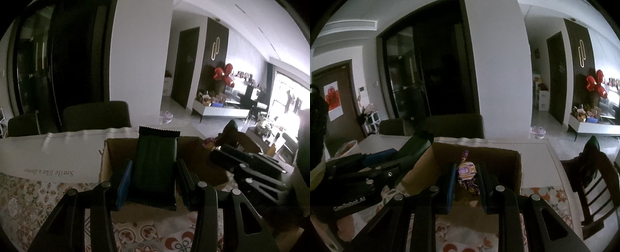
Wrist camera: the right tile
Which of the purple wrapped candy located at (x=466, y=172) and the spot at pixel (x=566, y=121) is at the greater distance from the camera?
the spot at pixel (x=566, y=121)
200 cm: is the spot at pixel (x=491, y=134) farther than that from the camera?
nope
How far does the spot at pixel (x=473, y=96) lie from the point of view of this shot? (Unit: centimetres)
132.0 cm
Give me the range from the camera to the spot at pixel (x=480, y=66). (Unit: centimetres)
108.7 cm
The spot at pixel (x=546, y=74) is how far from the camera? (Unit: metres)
2.517 m
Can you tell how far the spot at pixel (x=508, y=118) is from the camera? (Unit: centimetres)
129.3 cm
